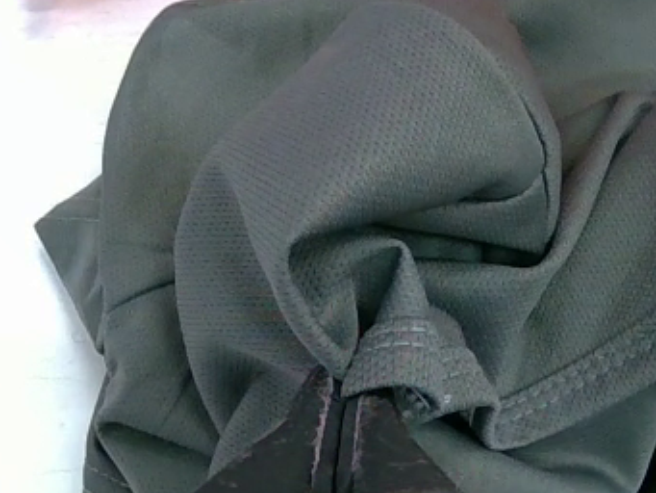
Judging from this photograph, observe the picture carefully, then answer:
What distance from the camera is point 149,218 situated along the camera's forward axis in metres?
0.206

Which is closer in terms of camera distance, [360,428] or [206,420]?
[360,428]

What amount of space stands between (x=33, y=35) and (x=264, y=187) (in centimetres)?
14.4

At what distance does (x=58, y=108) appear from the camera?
249 mm

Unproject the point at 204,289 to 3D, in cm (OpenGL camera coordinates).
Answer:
(-2.6, -0.9, -16.1)

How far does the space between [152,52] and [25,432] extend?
11.6 cm

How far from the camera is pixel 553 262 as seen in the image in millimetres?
166

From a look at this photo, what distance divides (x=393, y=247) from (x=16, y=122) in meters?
0.153

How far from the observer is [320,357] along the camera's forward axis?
137 millimetres

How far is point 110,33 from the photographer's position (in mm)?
255

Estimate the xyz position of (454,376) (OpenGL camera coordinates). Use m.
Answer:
(0.024, -0.024, -0.137)

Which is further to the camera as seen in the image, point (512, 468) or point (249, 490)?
point (512, 468)

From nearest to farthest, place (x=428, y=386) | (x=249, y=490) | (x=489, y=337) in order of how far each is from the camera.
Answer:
1. (x=249, y=490)
2. (x=428, y=386)
3. (x=489, y=337)

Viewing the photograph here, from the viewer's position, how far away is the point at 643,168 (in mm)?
175

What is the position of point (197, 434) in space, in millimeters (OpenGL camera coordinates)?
(-32, -46, -185)

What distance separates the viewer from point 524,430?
16.5 cm

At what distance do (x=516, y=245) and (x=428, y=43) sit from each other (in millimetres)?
48

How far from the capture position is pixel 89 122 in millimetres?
248

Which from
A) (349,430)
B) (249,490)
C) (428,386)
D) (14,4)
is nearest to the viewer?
(249,490)

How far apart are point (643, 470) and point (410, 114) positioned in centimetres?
11.0

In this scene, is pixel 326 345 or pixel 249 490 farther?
pixel 326 345

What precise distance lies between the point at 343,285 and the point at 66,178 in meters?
0.132

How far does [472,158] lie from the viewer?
14.8 cm
